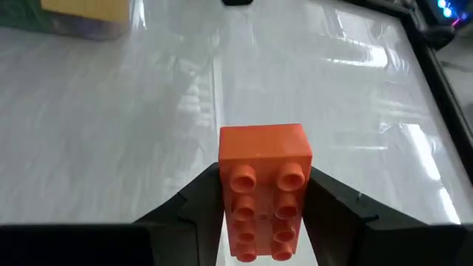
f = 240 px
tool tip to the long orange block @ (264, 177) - 2.1 cm
